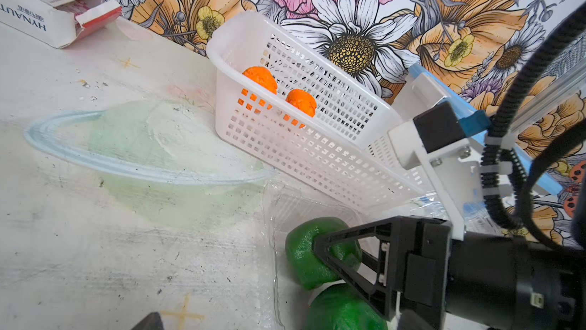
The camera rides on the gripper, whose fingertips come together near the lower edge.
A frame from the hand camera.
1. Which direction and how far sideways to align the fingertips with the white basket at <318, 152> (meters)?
0.043 meters to the right
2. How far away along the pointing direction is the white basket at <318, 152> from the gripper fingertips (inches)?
8.8 inches
